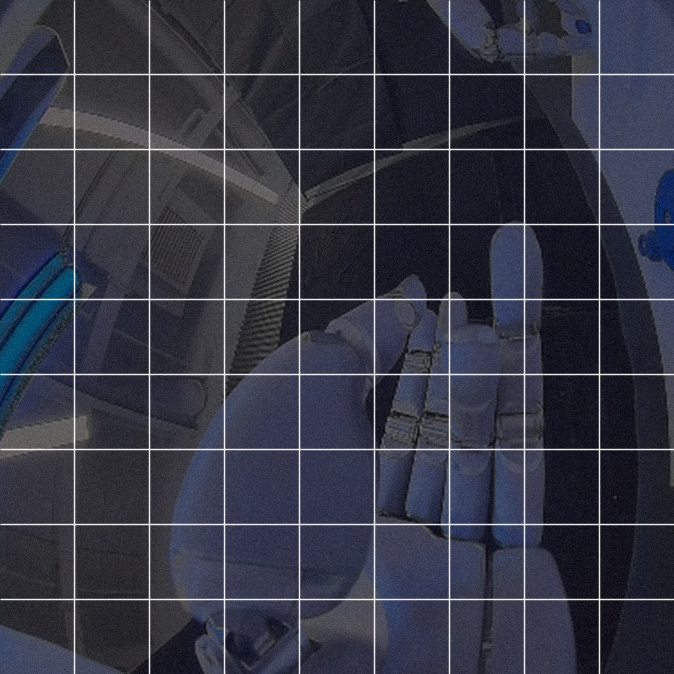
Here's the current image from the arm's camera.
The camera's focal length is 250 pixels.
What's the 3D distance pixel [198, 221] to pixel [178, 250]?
0.28 m
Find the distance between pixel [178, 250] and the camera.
1.78 m
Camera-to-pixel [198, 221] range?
1.91 m
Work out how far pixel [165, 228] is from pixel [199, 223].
0.32 m
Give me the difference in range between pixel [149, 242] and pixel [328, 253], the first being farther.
0.33 m
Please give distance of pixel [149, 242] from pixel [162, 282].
0.28 m
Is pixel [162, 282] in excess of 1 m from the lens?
yep
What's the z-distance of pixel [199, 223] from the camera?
1.92 m
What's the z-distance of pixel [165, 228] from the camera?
1.67 m
